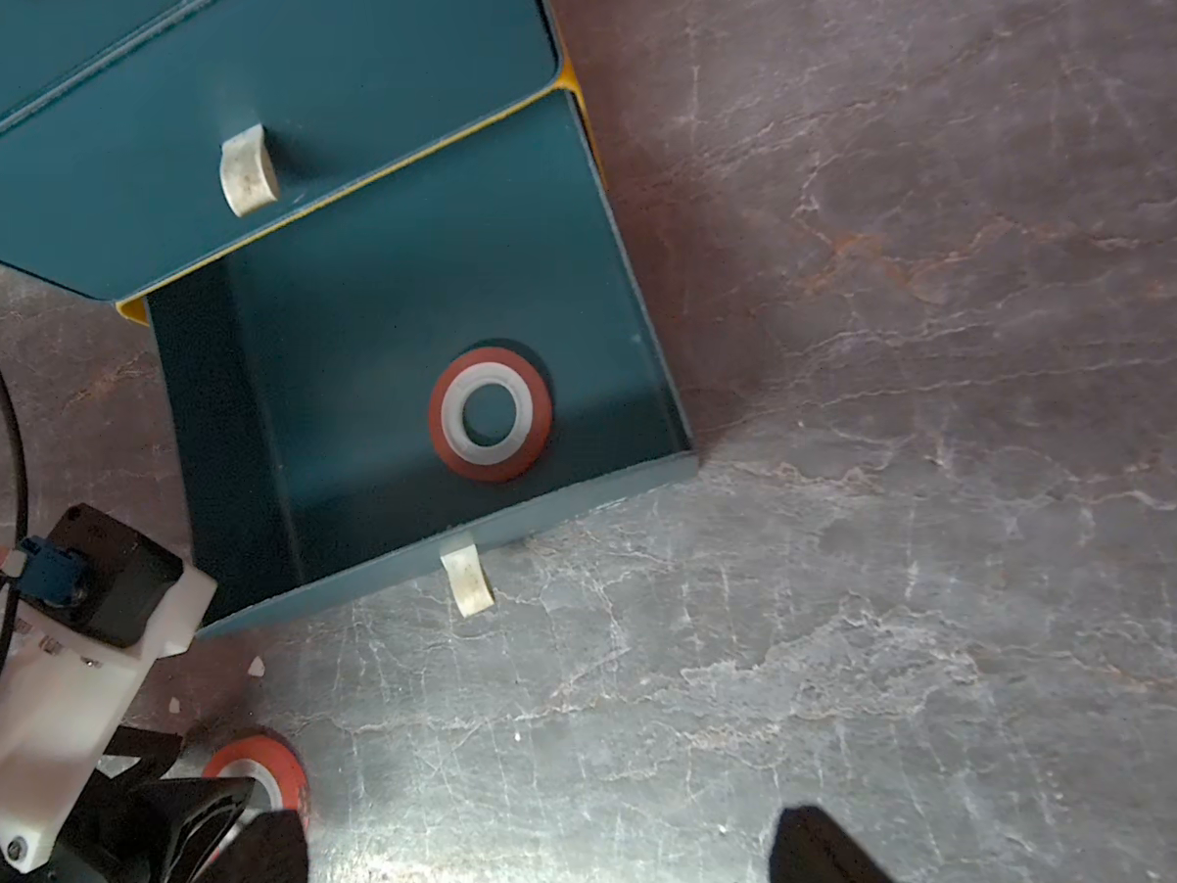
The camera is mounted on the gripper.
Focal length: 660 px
**Question:** Check whether the smaller roll at pixel (485, 367) measures more than 110 mm from side to side. Reply YES or NO.
**Answer:** NO.

**Question:** Do you think the teal drawer at pixel (374, 44) or the bottom drawer at pixel (308, 338) is closer to the camera?
**Answer:** It's the teal drawer.

